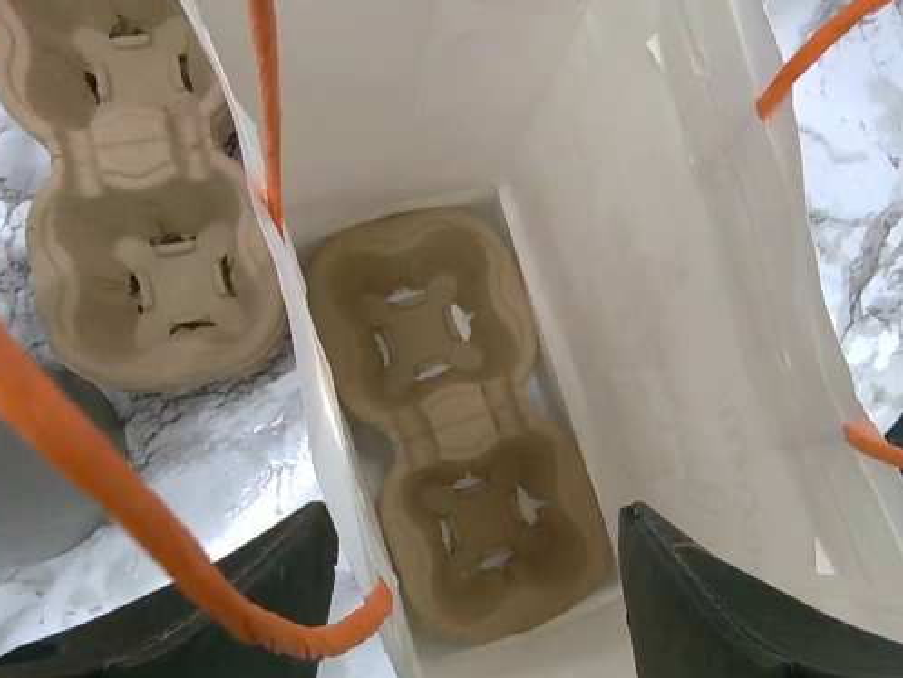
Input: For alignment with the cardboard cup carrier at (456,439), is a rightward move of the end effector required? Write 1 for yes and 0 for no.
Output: 0
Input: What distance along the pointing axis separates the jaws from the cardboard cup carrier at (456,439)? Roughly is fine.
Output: approximately 14 cm
